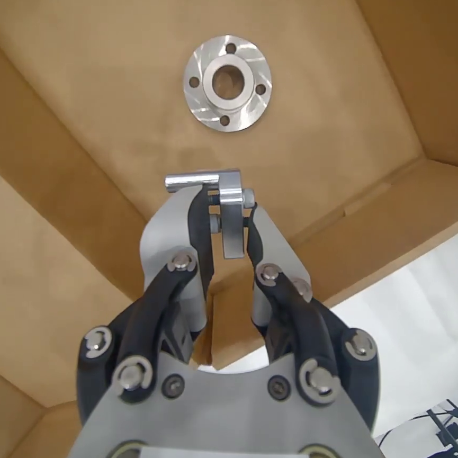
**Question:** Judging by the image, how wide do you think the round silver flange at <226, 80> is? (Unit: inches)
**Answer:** About 2.2 in, judging by the image.

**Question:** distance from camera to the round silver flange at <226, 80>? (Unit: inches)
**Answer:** 6.5 in or so.

